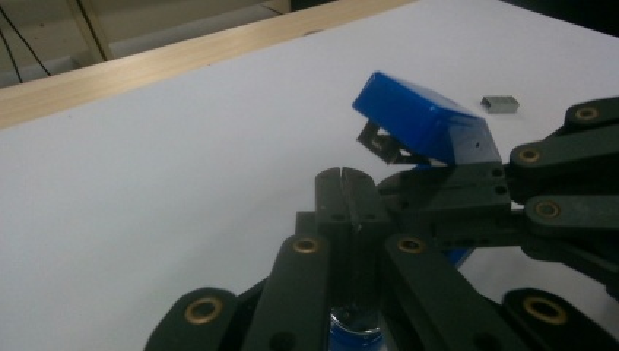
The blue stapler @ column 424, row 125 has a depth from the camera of 0.082 metres.
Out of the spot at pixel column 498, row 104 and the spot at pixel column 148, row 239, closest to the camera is the spot at pixel column 148, row 239.
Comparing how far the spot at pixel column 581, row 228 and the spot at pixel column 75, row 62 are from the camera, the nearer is the spot at pixel column 581, row 228.
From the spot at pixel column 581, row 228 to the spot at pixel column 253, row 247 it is 0.126 metres.
